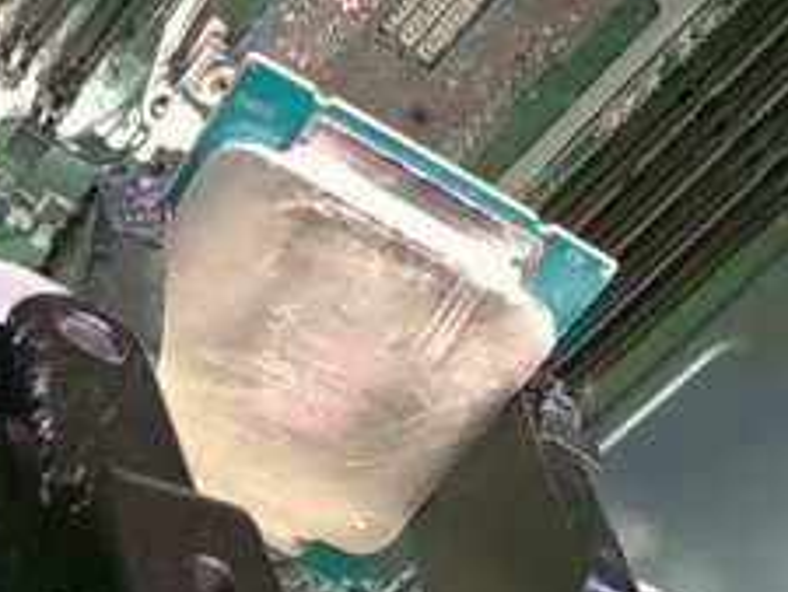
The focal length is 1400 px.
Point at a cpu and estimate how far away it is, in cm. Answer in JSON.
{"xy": [341, 359], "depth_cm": 14.7}
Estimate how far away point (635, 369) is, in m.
0.300
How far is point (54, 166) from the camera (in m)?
0.278
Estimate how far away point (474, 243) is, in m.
0.141
